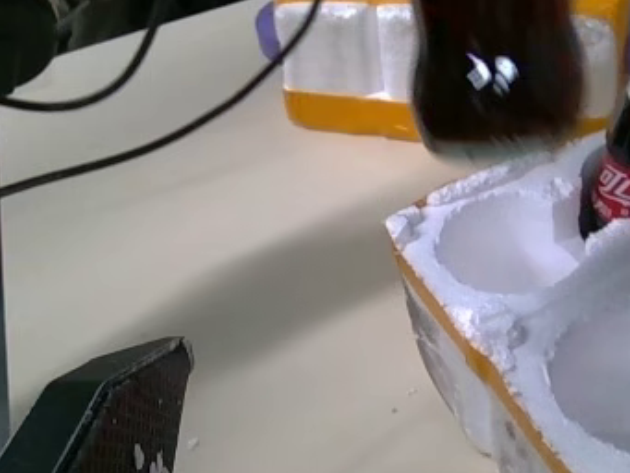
i need the depth for the spot at (584, 276)
Use centimeters. Number only. 30.6
camera to the spot at (557, 189) distance pls
Use centimeters. Number only. 35.6
From where the camera stands, is the spot at (235, 294) or the spot at (547, 218) closer? spot at (547, 218)
Depth to the spot at (436, 237), please. Use centimeters. Number only. 33.7
The spot at (359, 133) to the spot at (557, 189), how far, in centimeters? Number only. 22.6
Out of the spot at (359, 133) and the spot at (520, 255), which is closer in? spot at (520, 255)
